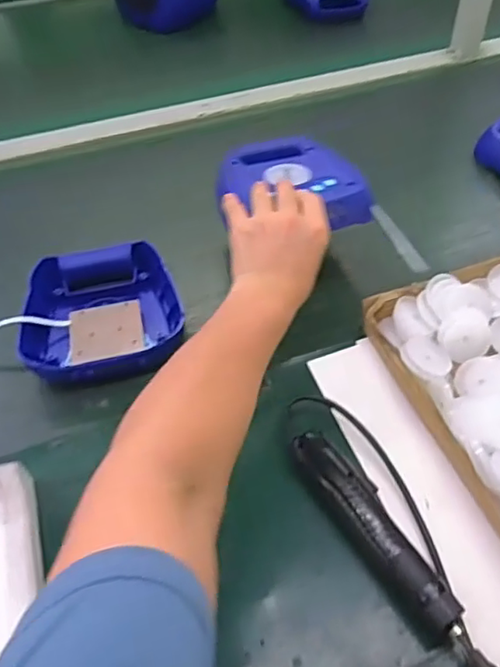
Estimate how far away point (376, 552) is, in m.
0.478
